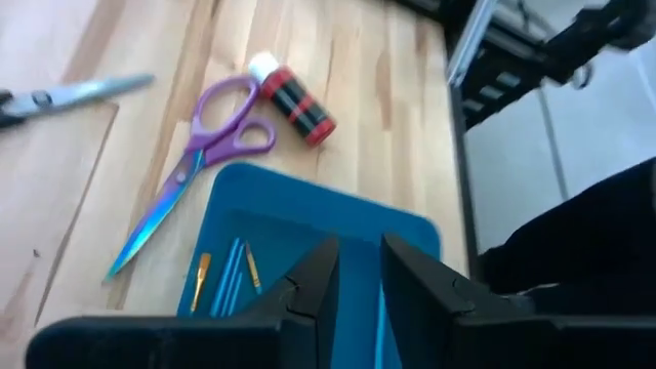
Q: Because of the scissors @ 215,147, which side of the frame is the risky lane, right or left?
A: left
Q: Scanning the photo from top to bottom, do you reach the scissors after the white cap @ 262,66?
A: yes
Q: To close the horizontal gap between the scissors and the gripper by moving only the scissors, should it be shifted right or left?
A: right
